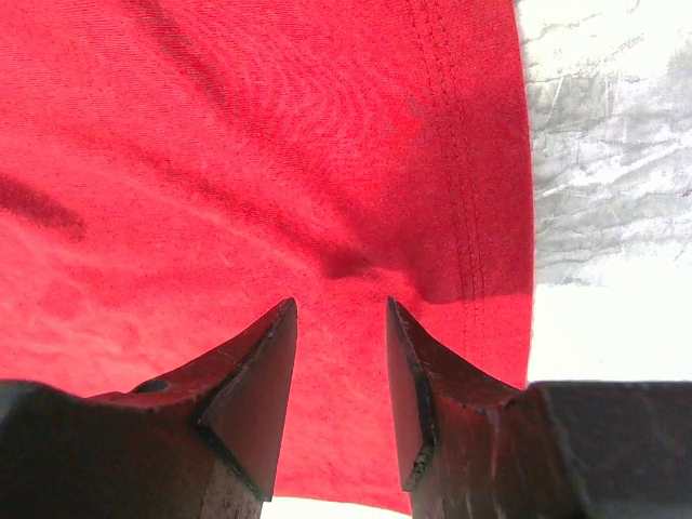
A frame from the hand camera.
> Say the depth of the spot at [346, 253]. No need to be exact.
6 in
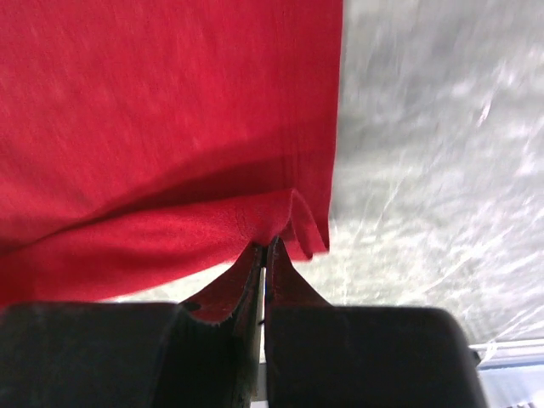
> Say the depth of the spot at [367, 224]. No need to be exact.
8 in
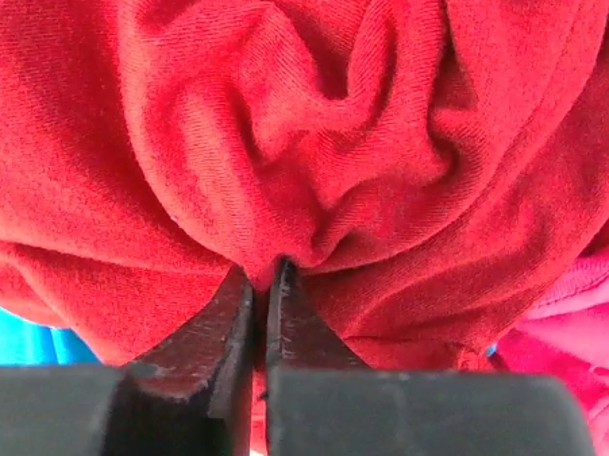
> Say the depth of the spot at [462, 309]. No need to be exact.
5 in
